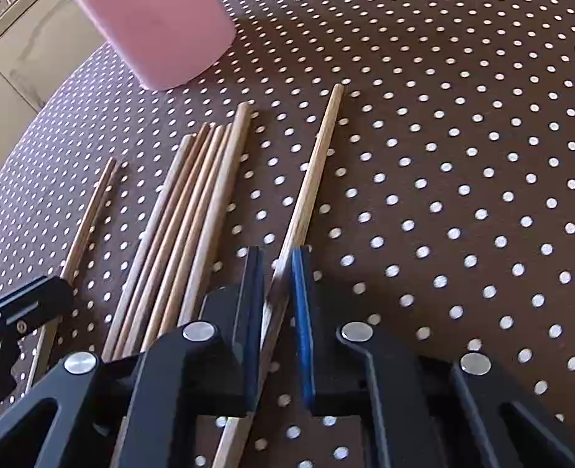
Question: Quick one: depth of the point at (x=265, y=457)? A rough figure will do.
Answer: ~11 centimeters

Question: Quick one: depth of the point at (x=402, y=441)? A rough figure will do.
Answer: ~6 centimeters

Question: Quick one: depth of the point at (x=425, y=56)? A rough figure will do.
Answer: ~16 centimeters

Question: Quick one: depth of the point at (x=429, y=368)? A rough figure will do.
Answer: ~8 centimeters

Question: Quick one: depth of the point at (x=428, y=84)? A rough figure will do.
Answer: ~15 centimeters

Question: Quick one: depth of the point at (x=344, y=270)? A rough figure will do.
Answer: ~13 centimeters

